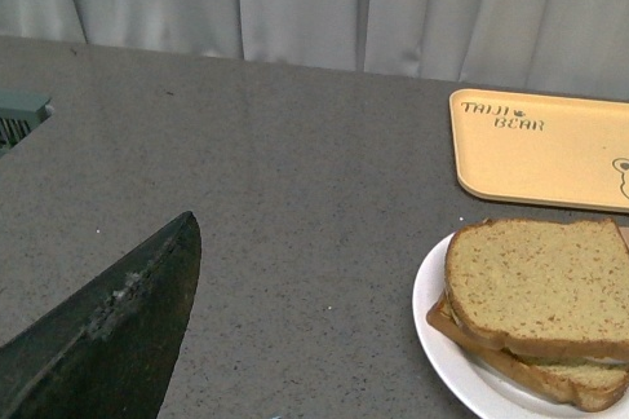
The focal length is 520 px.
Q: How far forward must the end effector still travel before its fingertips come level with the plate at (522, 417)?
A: about 0.110 metres
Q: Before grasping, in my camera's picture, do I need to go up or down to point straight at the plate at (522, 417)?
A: down
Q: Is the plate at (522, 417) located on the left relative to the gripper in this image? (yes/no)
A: no
